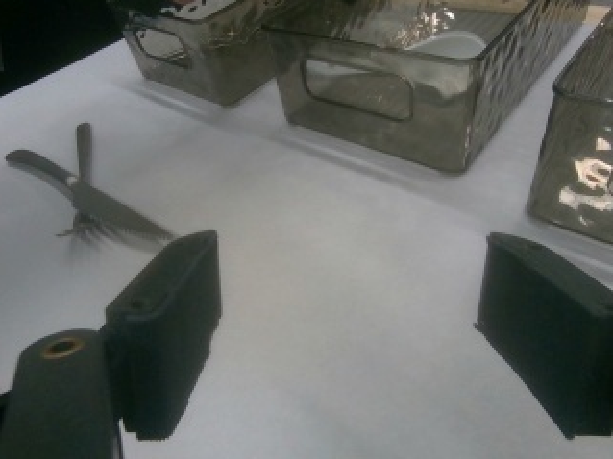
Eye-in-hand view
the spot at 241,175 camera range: 29.9 cm.
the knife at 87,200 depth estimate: 30.6 cm.
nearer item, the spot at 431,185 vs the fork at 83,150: The spot at 431,185.
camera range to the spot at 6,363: 22.1 cm.
